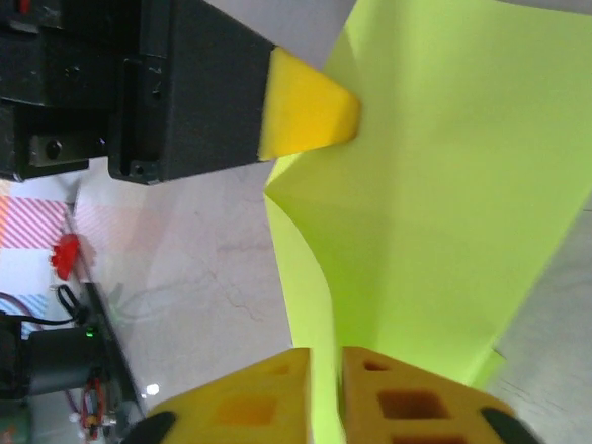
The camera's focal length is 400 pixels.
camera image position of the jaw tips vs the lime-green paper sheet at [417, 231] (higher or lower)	Lower
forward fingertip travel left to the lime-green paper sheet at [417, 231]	7 cm
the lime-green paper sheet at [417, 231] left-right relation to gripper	Right
